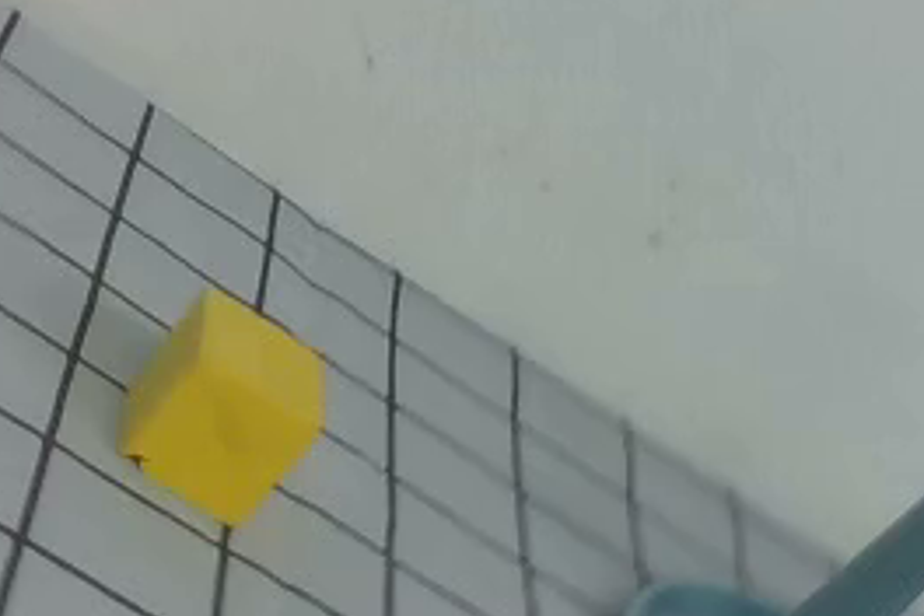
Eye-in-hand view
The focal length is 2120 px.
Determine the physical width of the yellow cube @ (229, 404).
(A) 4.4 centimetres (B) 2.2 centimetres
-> A
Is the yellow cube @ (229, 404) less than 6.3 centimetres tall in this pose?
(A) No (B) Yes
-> B
